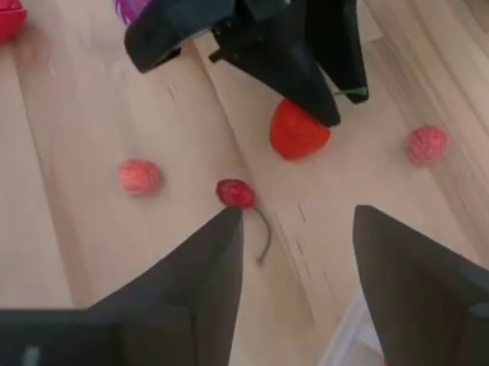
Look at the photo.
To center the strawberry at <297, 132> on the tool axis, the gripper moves 0.9 cm to the right and 2.8 cm down.
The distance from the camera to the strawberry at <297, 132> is 26.5 cm.
